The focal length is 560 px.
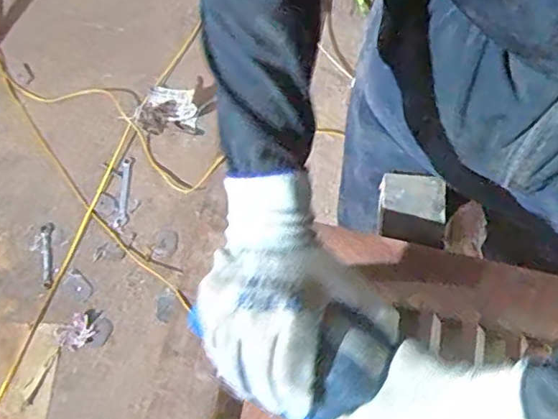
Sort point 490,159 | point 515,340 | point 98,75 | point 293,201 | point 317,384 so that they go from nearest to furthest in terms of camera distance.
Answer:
point 317,384, point 293,201, point 490,159, point 515,340, point 98,75

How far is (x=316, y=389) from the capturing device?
0.342 metres

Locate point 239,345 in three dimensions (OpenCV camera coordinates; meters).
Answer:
(-0.024, 0.084, 0.343)

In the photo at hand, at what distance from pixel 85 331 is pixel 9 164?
538 millimetres

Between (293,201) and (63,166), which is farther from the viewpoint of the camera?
(63,166)

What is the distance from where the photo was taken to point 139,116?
150.7 centimetres

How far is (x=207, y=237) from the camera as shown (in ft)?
4.530

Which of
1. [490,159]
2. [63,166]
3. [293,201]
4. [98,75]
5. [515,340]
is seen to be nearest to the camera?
[293,201]

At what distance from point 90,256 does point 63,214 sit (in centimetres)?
14.4

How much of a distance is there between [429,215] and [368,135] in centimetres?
11.0

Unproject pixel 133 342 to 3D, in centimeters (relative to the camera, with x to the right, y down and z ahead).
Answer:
(-34.0, 31.0, 130.5)

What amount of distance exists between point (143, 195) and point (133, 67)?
51.3 cm

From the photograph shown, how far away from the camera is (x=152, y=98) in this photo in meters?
1.530

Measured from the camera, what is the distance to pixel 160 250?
1392 millimetres

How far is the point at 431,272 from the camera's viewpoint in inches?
20.81

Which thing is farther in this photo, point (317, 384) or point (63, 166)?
point (63, 166)

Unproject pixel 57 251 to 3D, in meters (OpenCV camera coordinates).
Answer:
(-0.547, 0.105, 1.391)

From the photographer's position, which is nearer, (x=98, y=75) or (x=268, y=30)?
(x=268, y=30)

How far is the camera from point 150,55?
5.776 ft

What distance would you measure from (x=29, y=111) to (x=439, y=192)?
1364 mm

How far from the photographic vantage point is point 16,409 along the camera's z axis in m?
1.240

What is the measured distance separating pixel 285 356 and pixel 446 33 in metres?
0.265

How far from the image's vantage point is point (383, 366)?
0.358 metres
